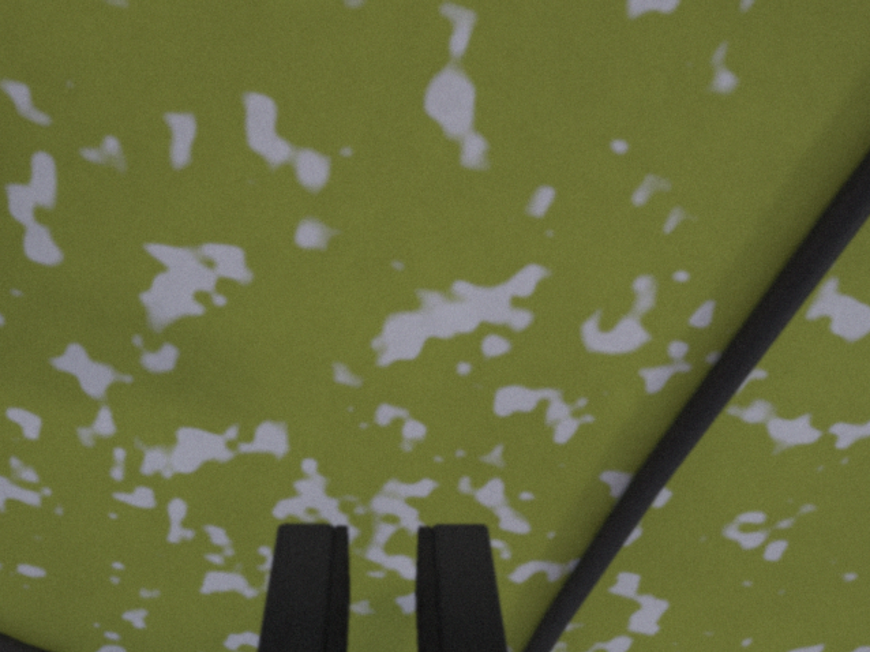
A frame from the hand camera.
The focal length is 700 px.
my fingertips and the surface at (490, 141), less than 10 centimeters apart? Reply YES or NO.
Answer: YES.
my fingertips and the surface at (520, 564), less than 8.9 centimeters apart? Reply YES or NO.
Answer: YES.
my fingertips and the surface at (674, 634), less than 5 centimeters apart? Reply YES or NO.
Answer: NO.
